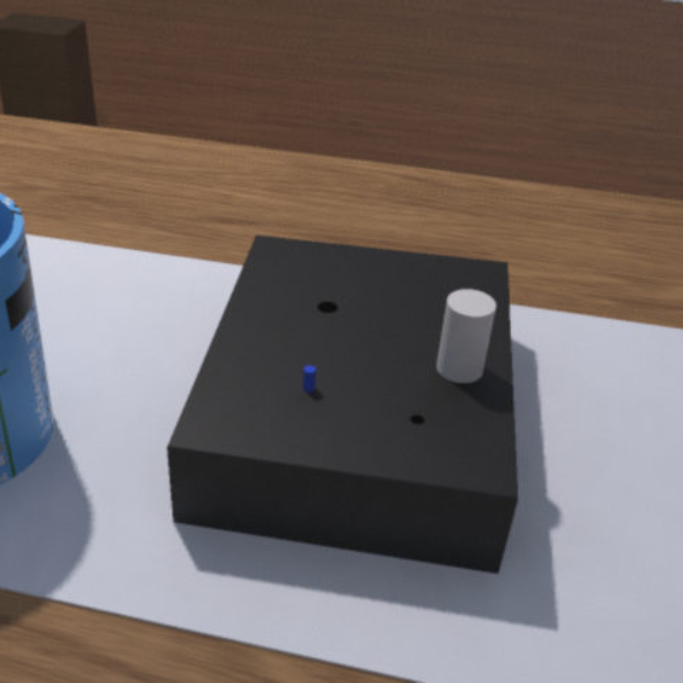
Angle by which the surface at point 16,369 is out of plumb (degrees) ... 1
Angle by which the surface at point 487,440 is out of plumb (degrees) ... 90
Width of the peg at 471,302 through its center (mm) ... 18
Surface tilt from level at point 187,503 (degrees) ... 90
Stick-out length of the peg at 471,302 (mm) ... 31
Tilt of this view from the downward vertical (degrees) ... 53
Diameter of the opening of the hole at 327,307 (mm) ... 9
